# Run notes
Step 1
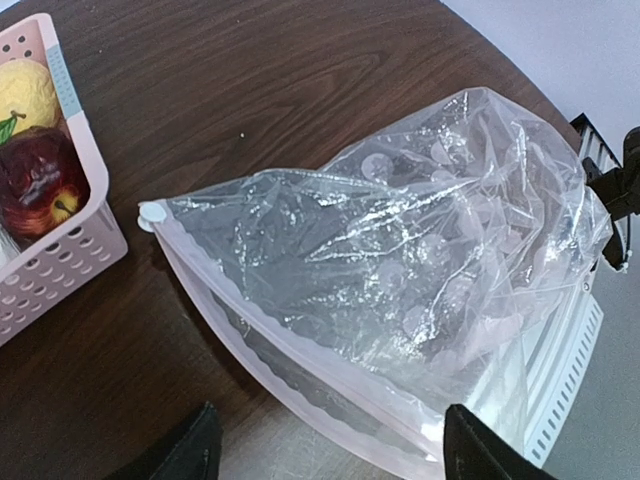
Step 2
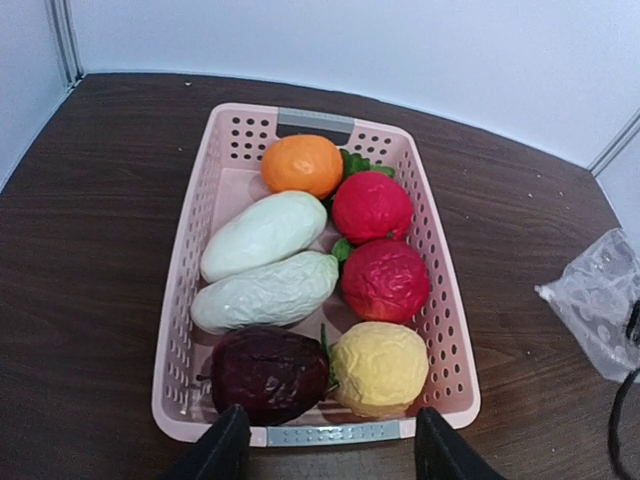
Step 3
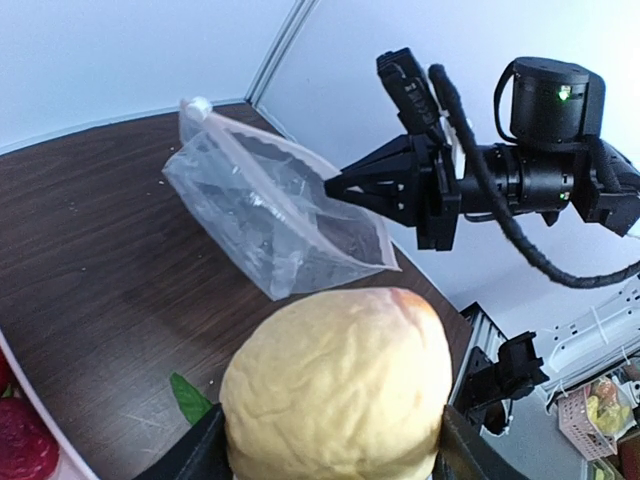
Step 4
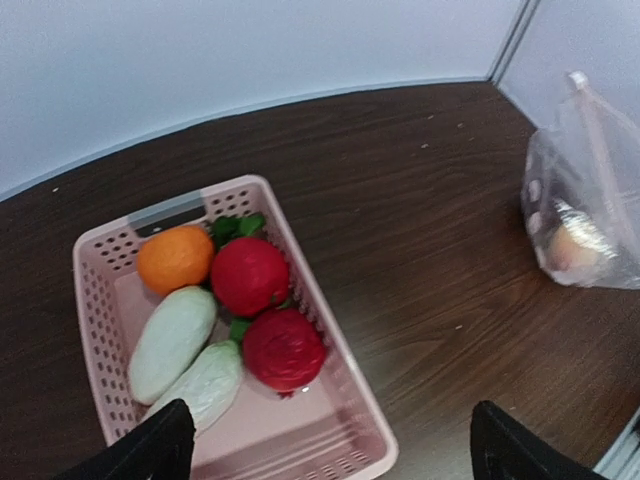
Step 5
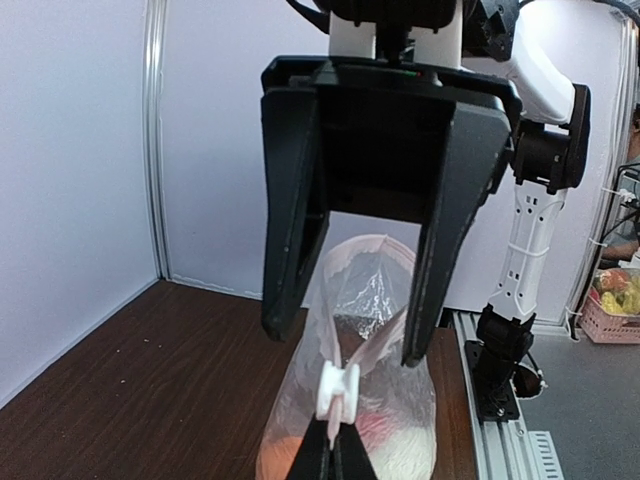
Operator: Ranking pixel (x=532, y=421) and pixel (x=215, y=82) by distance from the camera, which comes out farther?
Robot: pixel (x=215, y=82)
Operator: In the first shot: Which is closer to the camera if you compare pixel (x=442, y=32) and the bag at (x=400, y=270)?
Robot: bag at (x=400, y=270)
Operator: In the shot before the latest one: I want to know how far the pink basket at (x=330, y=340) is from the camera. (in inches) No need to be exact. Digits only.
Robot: 11
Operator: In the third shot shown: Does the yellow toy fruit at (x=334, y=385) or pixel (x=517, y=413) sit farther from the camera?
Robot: pixel (x=517, y=413)
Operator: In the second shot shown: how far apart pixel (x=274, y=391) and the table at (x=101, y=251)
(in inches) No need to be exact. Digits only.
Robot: 9
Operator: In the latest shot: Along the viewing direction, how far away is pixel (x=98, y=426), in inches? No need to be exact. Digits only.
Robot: 14
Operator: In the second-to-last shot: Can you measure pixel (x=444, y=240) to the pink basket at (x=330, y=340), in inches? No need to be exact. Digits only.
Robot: 9
